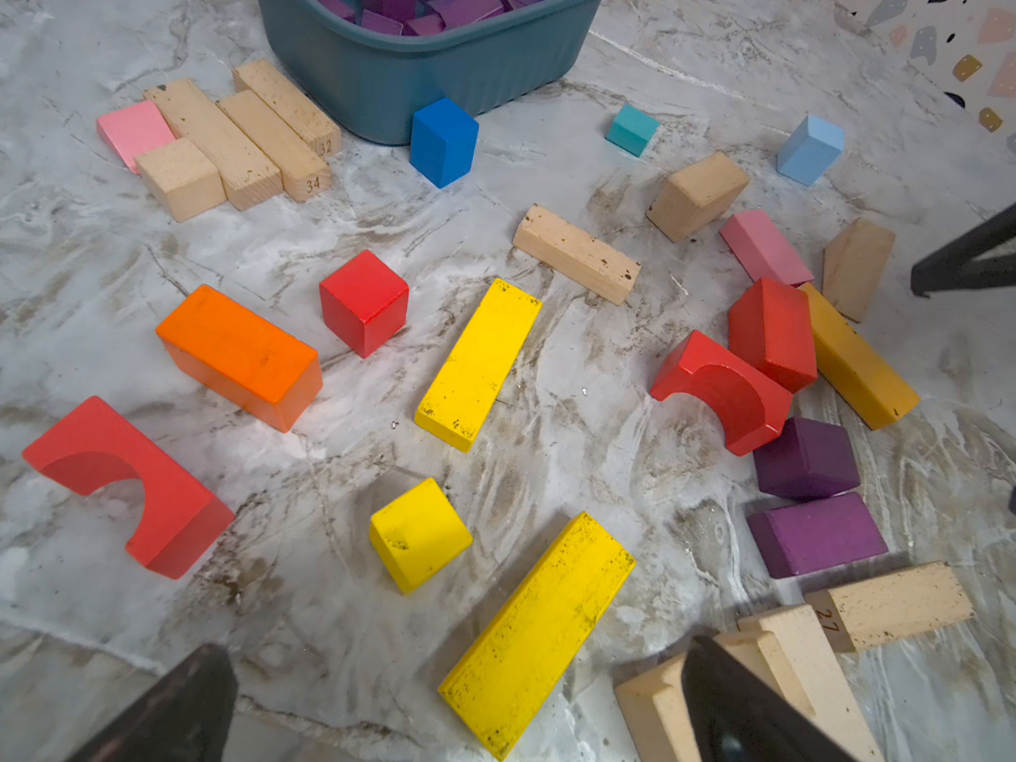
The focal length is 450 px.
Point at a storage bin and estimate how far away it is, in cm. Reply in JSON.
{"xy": [366, 74], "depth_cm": 24.1}
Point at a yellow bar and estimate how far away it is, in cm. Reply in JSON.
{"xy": [508, 672], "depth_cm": 16.0}
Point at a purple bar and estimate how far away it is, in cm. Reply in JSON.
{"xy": [815, 536], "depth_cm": 20.8}
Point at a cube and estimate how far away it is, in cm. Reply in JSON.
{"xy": [366, 291], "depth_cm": 20.0}
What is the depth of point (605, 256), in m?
0.260
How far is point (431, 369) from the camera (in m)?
0.223
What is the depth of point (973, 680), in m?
0.207
